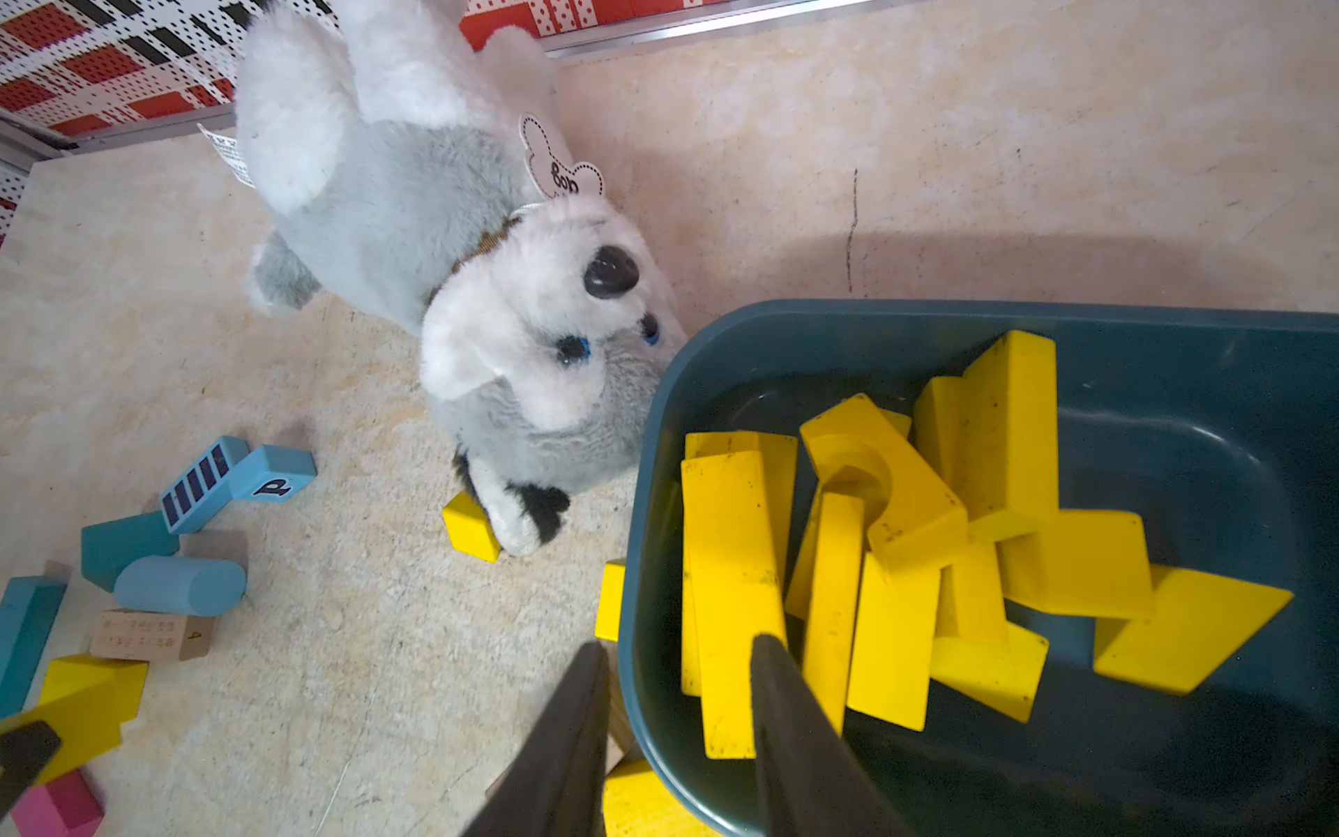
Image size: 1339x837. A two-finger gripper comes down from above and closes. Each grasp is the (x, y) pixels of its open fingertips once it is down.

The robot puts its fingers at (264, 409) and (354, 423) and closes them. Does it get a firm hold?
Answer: No

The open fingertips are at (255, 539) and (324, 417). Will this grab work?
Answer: Yes

